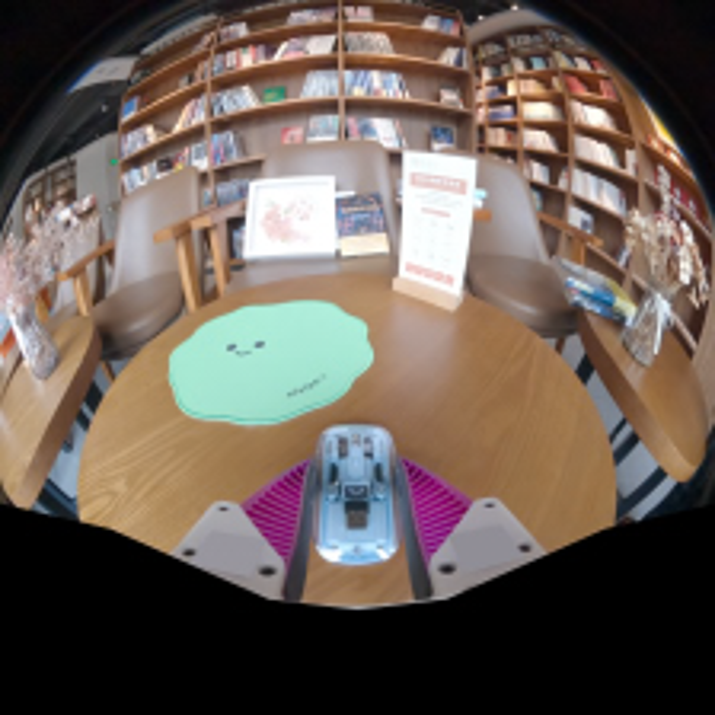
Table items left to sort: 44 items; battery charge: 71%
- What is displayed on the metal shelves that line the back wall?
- The shelves at the back appear to be wooden rather than metal, and they hold books.
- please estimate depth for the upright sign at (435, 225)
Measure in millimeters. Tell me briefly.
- Somewhere near 342 mm.
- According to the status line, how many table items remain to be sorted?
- 44 items
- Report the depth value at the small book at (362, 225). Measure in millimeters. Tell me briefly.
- It's roughly 820 mm from the lens.
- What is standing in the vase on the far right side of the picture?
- Dried flowers
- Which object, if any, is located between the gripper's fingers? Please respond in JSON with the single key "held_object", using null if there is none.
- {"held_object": "transparent computer mouse"}
